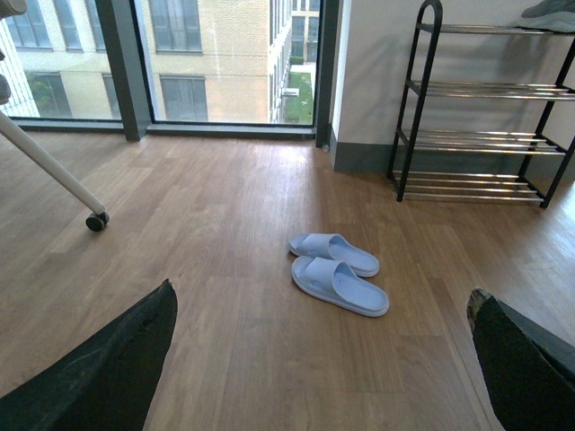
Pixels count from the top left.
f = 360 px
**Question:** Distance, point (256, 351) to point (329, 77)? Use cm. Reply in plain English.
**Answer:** It comes to 118.4 centimeters.

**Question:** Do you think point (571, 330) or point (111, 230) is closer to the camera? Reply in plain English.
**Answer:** point (571, 330)

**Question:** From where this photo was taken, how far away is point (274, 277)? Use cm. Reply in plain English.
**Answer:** The depth is 83.8 centimeters.

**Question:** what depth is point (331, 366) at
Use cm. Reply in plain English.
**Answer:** 64.4 centimeters, roughly.

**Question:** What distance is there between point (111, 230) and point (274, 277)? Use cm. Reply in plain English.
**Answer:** Best guess: 50.8 centimeters.

